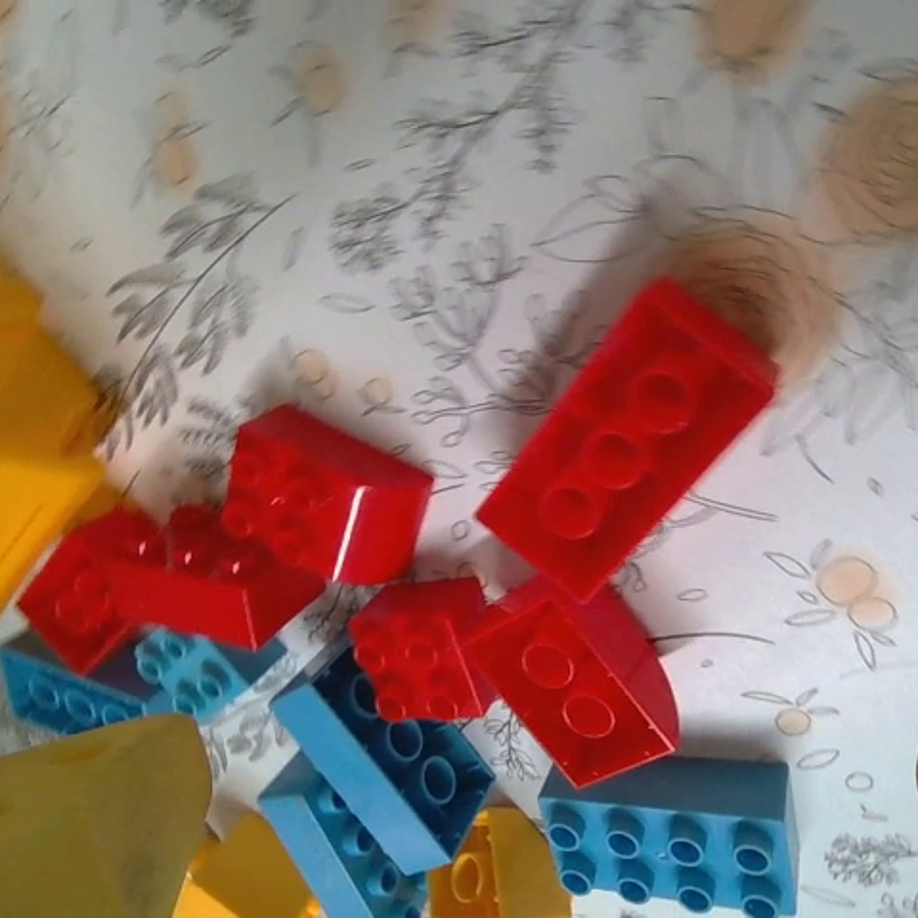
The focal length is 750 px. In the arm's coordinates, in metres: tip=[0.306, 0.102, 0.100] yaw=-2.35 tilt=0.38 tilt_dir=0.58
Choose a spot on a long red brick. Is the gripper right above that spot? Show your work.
Long red brick: pixel (626, 440)
Spot straight below the gripper: (677, 526)
Offset right in the image ≈ -0.011 m
Offset up in the image ≈ 0.017 m
Image right, in the arm's axes = (cos(yaw), sin(yaw)) = (cos(-2.35), sin(-2.35)) = (-0.703, -0.711)
Image up, in the arm's axes = (-sin(yaw), cos(yaw)) = (0.711, -0.703)
Move = offset right × image right + offset up × image up = -0.011 × (-0.703, -0.711) + 0.017 × (0.711, -0.703) = (0.020, -0.004) m
Target = tip + move = (0.306, 0.102) + (0.020, -0.004) = (0.326, 0.098) m
Distance to move = √(0.020² + (-0.004)²) = 0.02040 m
Lined up (within 0.02 m)? 0.02040 ≥ 0.02, so no
